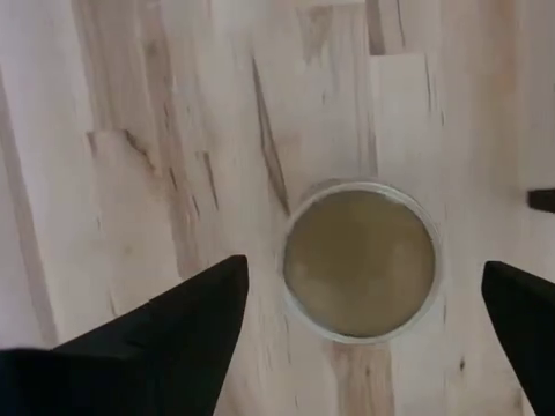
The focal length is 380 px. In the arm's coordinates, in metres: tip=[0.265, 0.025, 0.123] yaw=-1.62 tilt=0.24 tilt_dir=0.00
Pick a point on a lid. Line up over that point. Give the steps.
Lid: at (359, 260)
Where the gripper would land: (364, 256)
Gap right in the picture ~ -0.002 m
Gap up in the picture ~ -0.001 m
Picture right, in the arm's axes = (cos(yaw), sin(yaw)) = (cos(-1.62), sin(-1.62)) = (-0.049, -0.999)
Picture up, in the arm's axes = (-sin(yaw), cos(yaw)) = (0.999, -0.049)
Move = gap right * picture right + gap up * picture up = -0.002 * (-0.049, -0.999) + (-0.001) * (0.999, -0.049) = (-0.001, 0.002) m
Target = tip + move = (0.265, 0.025) + (-0.001, 0.002) = (0.264, 0.027) m
Length of the move = sqrt((-0.001)**2 + 0.002**2) = 0.002 m
Lined up already (within 0.02 m)? 0.002 < 0.02, so yes
